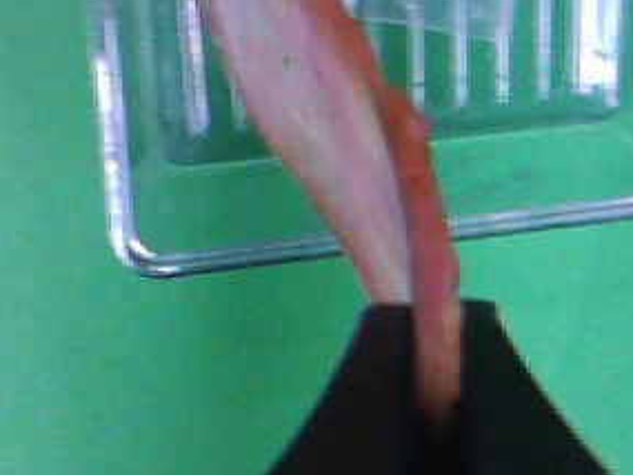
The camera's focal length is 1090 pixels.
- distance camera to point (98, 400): 0.299 metres.
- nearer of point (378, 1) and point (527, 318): Point (378, 1).
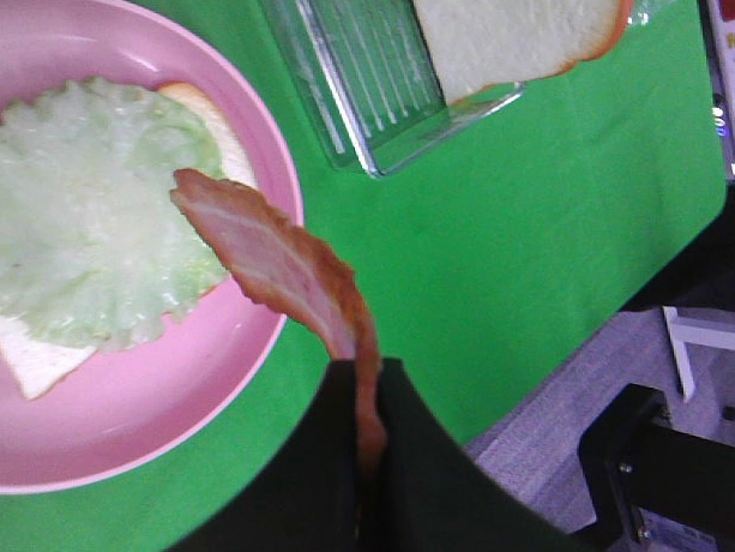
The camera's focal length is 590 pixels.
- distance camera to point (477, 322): 0.433 metres.
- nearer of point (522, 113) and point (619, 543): Point (522, 113).
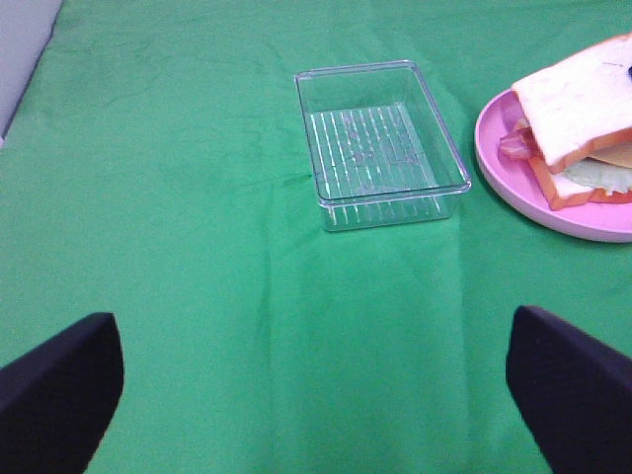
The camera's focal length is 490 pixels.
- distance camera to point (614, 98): 0.433 metres.
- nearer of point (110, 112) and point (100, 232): Point (100, 232).
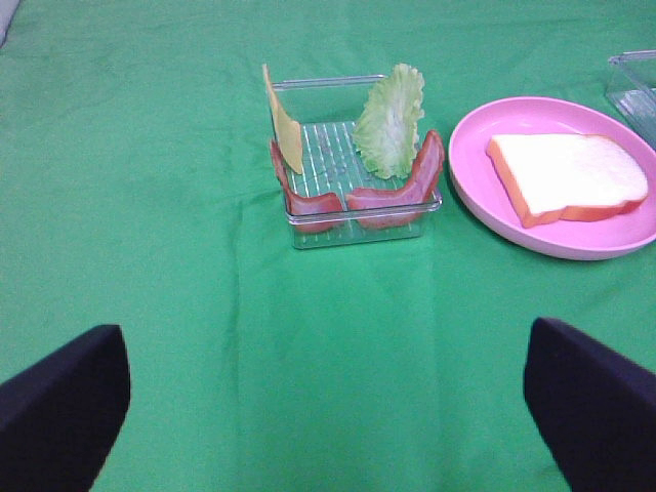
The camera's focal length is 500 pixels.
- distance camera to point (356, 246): 0.454 metres.
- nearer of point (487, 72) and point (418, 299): Point (418, 299).
